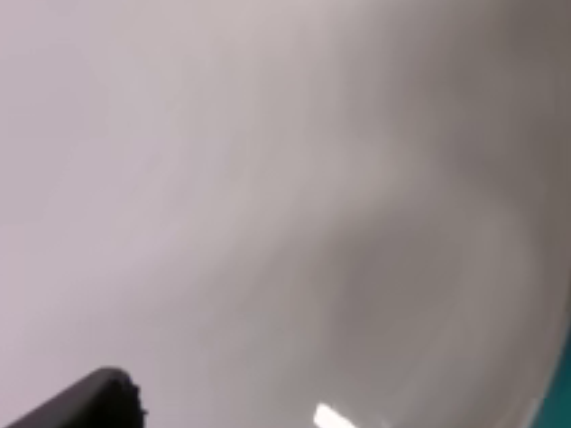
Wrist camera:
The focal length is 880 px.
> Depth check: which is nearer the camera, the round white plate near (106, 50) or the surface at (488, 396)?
surface at (488, 396)
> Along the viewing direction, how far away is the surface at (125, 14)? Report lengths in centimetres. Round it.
17
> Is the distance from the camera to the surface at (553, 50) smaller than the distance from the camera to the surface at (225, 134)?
Yes.
